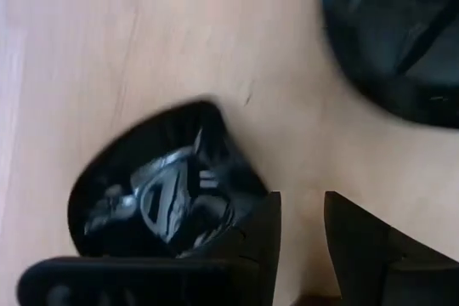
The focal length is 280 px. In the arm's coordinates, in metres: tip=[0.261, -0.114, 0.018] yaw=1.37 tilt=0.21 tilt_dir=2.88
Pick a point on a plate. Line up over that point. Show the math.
Plate: at (236, 183)
Spot straight below the gripper: (288, 186)
Offset right in the picture ≈ -0.023 m
Offset up in the picture ≈ 0.007 m
Picture right, in the arm's axes = (cos(yaw), sin(yaw)) = (cos(1.37), sin(1.37)) = (0.199, 0.980)
Picture up, in the arm's axes = (-sin(yaw), cos(yaw)) = (-0.980, 0.199)
Move = offset right * picture right + offset up * picture up = -0.023 * (0.199, 0.980) + 0.007 * (-0.980, 0.199) = (-0.011, -0.021) m
Goal = tip + move = (0.261, -0.114) + (-0.011, -0.021) = (0.250, -0.135) m
Distance to move = sqrt((-0.011)^2 + (-0.021)^2) = 0.024 m
Lined up before moving (within 0.02 m)? 0.024 >= 0.02, so no
